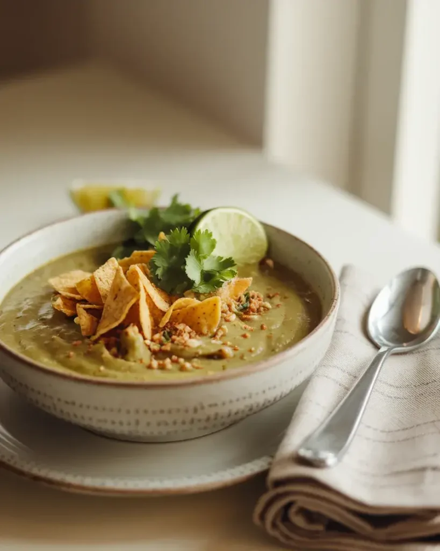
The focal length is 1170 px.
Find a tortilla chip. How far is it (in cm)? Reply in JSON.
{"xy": [116, 303], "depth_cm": 58.8}
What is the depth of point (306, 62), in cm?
96.4
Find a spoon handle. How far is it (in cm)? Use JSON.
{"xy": [343, 419], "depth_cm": 54.8}
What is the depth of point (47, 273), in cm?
67.6
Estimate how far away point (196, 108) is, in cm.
108.0
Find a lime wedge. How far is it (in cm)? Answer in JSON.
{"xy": [102, 193], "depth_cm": 81.1}
